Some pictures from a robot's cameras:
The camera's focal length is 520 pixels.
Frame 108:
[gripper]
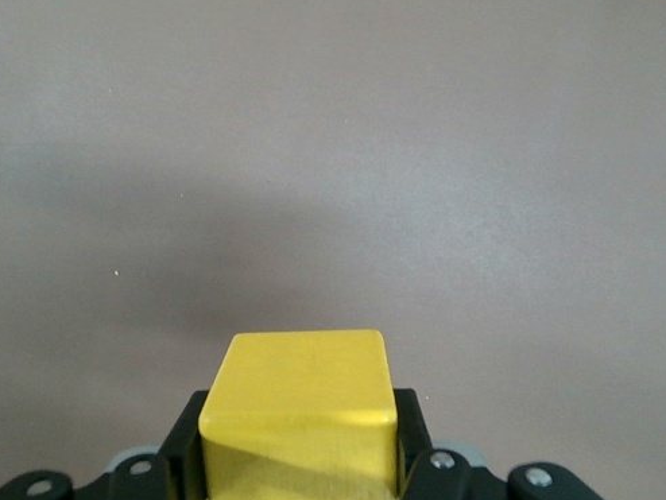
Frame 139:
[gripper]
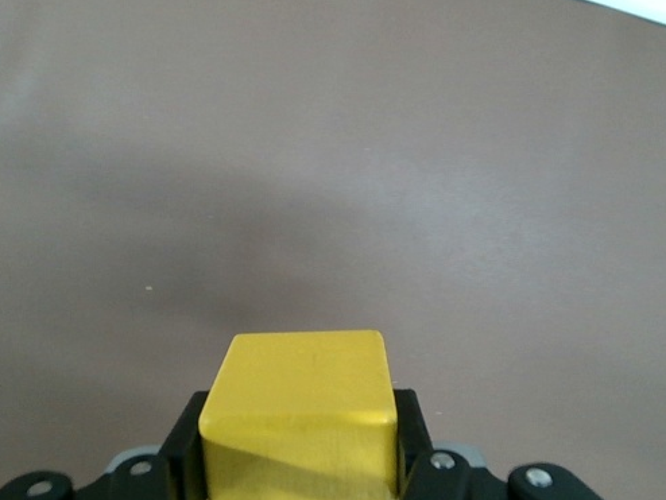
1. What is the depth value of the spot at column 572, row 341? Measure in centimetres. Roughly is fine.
Roughly 41 centimeters
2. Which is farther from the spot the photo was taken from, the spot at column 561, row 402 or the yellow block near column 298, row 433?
The spot at column 561, row 402
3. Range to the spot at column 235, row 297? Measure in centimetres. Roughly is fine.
Roughly 42 centimeters
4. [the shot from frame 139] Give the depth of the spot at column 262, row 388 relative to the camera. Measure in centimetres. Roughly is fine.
Roughly 14 centimeters
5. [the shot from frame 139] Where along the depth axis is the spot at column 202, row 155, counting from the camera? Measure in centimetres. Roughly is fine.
Roughly 42 centimeters
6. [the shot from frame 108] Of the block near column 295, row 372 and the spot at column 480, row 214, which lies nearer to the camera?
The block near column 295, row 372
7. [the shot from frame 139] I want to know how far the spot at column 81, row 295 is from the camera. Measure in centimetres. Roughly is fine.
Roughly 43 centimeters
